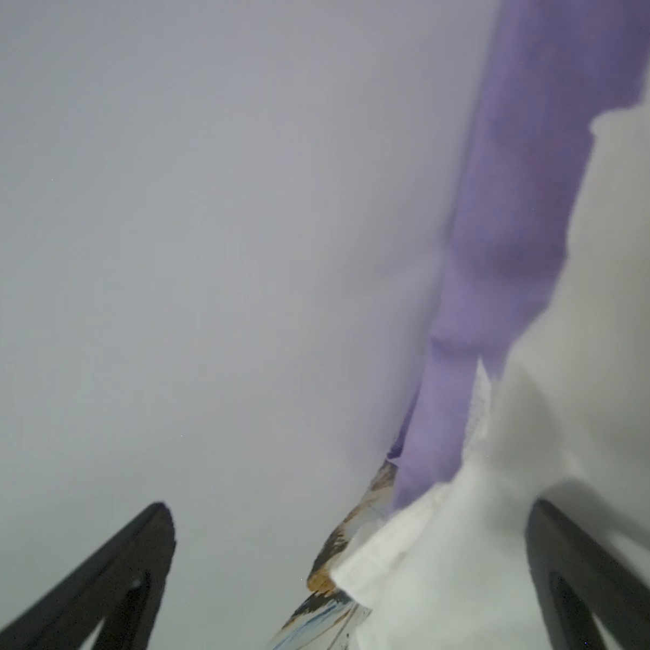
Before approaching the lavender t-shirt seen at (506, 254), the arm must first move 5 centimeters to the right and 5 centimeters up.
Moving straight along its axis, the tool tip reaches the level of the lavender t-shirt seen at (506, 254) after 6 centimeters.
